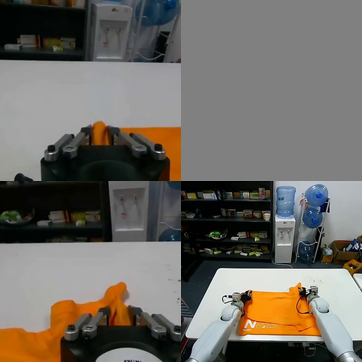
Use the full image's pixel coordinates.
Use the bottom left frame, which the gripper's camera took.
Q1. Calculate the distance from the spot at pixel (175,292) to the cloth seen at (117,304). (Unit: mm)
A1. 93 millimeters

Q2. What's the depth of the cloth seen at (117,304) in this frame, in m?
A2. 0.243 meters

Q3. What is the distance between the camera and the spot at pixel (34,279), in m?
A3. 0.328 meters

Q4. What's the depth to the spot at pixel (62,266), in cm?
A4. 35.1 centimeters

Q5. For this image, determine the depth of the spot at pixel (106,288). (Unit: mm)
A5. 273 millimeters

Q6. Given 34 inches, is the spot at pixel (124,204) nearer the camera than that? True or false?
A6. false

